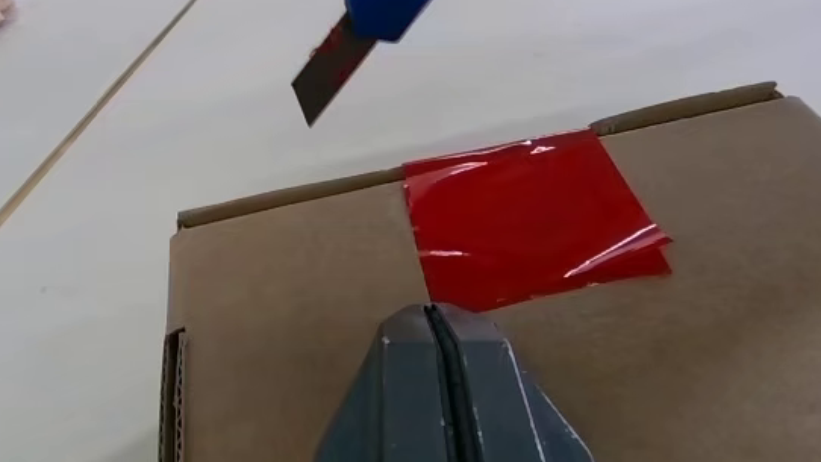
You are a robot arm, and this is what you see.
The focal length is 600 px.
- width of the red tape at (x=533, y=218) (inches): 1.8
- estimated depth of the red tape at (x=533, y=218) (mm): 119
